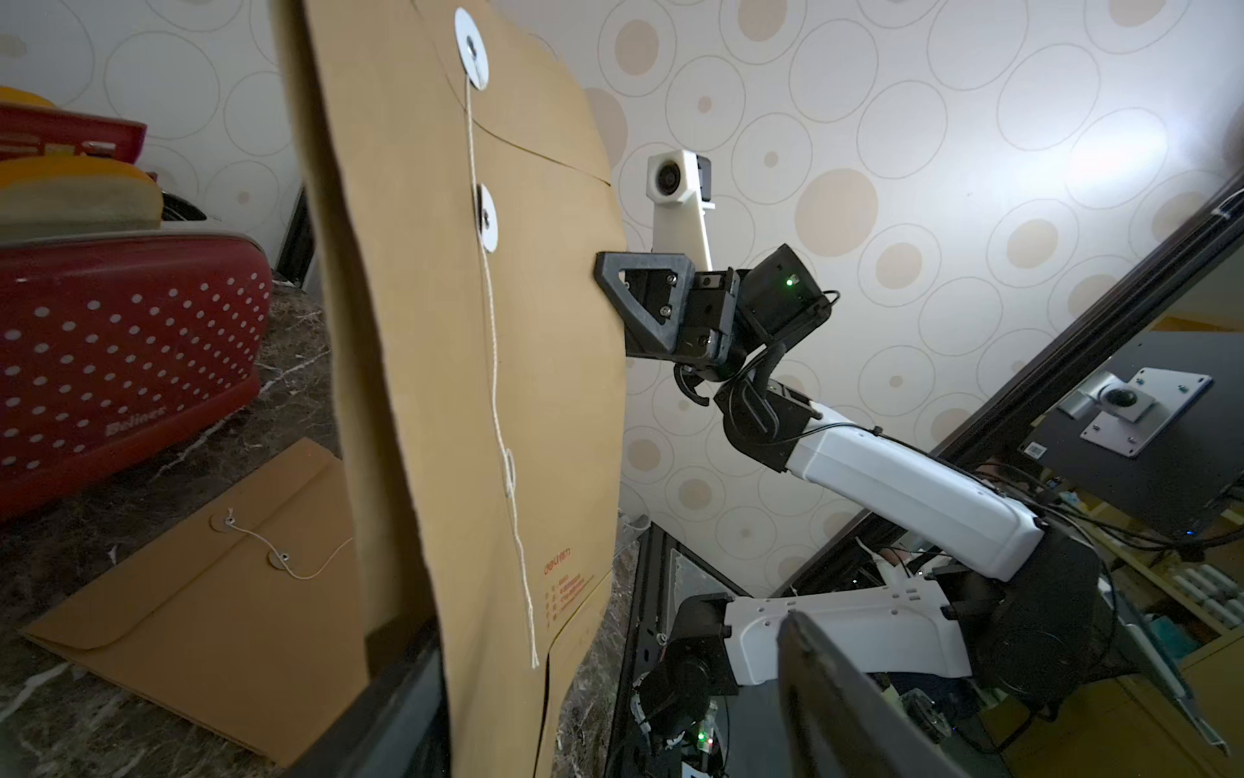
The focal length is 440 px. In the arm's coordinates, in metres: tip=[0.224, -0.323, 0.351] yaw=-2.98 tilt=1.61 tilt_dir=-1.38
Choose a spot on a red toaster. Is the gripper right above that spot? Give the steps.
Red toaster: pixel (131, 314)
Going straight down, the gripper lands at: (507, 760)
Offset right in the picture ~ -0.287 m
Offset up in the picture ~ 0.228 m
Picture right, in the arm's axes = (cos(yaw), sin(yaw)) = (cos(-2.98), sin(-2.98)) = (-0.987, -0.161)
Picture up, in the arm's axes = (-sin(yaw), cos(yaw)) = (0.161, -0.987)
Move = offset right * picture right + offset up * picture up = -0.287 * (-0.987, -0.161) + 0.228 * (0.161, -0.987) = (0.320, -0.179) m
Target = tip + move = (0.224, -0.323) + (0.320, -0.179) = (0.544, -0.502) m
Distance to move = sqrt(0.320**2 + (-0.179)**2) = 0.367 m
Lined up (within 0.02 m)? 0.367 >= 0.02, so no
